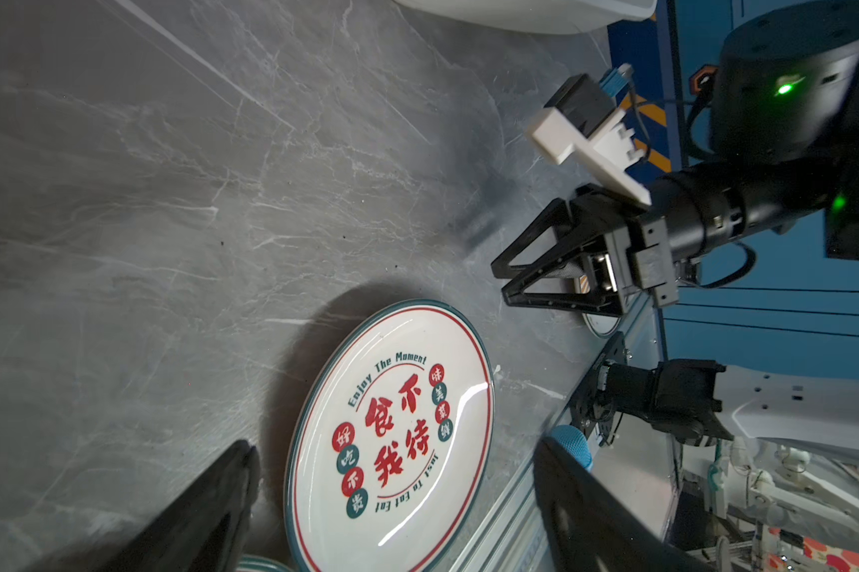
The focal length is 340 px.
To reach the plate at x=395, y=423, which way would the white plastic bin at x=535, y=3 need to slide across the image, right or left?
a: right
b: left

b

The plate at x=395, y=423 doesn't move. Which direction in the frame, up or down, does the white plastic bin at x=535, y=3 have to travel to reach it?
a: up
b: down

b

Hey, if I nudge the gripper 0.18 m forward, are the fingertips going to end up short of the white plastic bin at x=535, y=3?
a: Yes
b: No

a

